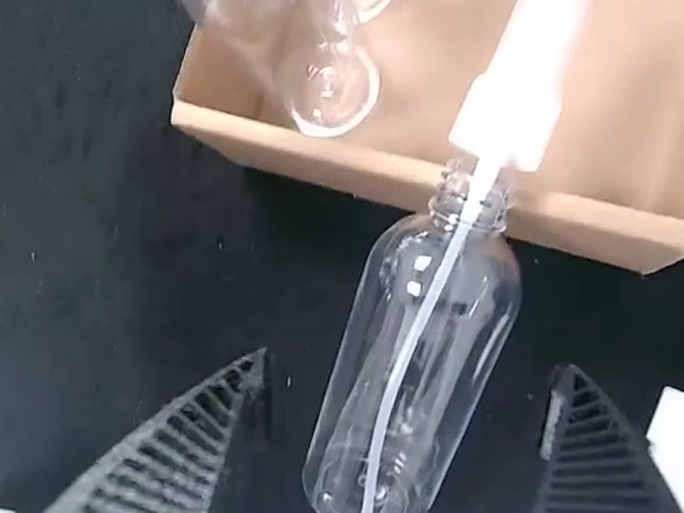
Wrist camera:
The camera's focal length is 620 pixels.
- the cardboard box near (374,173) range from camera: 17.7 cm.
- the spot at pixel (226,205) depth estimate: 24.3 cm.
- the spot at pixel (315,254) observed depth: 23.0 cm.
- camera-nearest of the spot at pixel (23,10) and the spot at pixel (466,30): The spot at pixel (466,30).
- the spot at pixel (429,66) depth value: 22.3 cm.
- camera depth of the spot at pixel (142,101): 25.9 cm.
- spatial distance the cardboard box near (374,173) to the spot at pixel (142,101): 13.1 cm.
- line length the spot at pixel (284,258) to the spot at pixel (23,10): 17.4 cm.
